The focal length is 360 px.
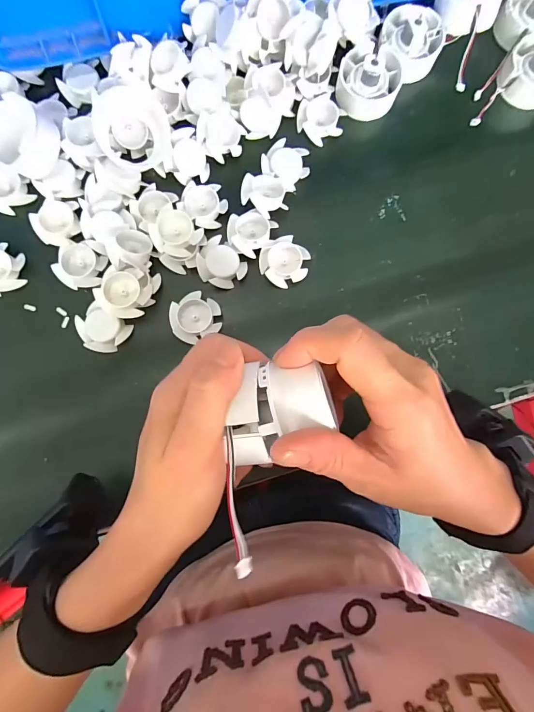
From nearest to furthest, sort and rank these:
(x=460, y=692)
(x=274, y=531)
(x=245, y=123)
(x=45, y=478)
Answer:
1. (x=460, y=692)
2. (x=45, y=478)
3. (x=245, y=123)
4. (x=274, y=531)

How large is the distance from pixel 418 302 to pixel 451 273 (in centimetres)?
4.3

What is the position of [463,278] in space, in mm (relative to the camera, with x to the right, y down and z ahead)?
(172, -68, 319)

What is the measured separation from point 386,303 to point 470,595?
1.027 meters

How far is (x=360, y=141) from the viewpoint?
1.078ft

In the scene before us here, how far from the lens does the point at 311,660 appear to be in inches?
7.82

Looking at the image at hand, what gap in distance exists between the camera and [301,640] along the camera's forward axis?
0.699 feet

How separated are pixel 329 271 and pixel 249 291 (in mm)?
71

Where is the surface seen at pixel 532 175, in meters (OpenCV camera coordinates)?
(0.242, -0.164, 0.332)

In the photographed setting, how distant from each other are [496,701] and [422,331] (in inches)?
8.94

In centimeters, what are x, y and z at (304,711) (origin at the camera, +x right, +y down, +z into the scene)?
(1.8, 17.3, 17.7)

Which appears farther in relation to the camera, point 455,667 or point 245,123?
point 245,123

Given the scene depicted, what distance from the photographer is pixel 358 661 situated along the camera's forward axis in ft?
0.639

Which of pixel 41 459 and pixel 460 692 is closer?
pixel 460 692

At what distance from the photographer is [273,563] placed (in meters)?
0.373

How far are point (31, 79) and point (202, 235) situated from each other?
0.687 feet

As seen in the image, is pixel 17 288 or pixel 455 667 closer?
pixel 455 667

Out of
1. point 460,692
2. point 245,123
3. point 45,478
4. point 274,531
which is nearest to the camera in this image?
point 460,692

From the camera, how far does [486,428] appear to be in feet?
0.784

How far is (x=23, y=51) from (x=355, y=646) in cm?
47.8

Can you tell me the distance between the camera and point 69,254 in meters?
0.301

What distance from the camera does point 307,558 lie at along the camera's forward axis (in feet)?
1.232

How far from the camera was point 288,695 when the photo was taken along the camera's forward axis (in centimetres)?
18.4
